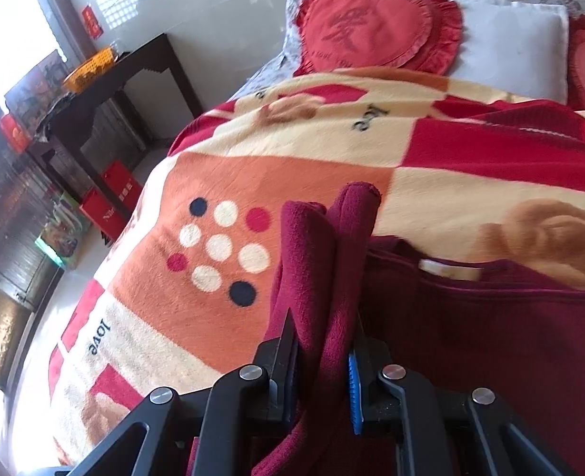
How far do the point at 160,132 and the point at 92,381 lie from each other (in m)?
2.204

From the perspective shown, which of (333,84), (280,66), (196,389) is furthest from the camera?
(280,66)

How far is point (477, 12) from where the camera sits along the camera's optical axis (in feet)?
1.280

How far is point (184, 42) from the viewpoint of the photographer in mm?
1283

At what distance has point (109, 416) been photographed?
25.0 cm

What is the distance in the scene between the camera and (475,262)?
18.5 cm

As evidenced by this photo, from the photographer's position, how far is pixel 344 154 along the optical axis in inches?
11.81

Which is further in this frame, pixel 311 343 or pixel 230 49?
pixel 230 49

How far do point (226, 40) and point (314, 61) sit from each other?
0.895 metres

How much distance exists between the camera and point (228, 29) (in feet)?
3.731

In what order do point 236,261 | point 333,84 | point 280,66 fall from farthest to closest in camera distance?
point 280,66, point 333,84, point 236,261

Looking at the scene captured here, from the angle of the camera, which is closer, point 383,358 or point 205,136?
point 383,358

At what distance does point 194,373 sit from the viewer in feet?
0.867

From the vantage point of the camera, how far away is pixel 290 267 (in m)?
0.098

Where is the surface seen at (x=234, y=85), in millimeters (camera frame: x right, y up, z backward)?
(-336, 832, -1436)

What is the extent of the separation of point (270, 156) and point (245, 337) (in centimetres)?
20.7

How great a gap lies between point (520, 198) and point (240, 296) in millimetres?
287

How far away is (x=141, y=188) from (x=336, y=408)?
5.679 ft

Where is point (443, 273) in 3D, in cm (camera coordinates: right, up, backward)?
(10.7, -2.5, -18.7)

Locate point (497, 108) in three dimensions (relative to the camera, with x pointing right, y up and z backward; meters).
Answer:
(0.260, 0.171, -0.283)

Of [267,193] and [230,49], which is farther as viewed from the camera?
[230,49]

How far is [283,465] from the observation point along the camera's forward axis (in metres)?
0.073

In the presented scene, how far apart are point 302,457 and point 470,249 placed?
7.41 inches
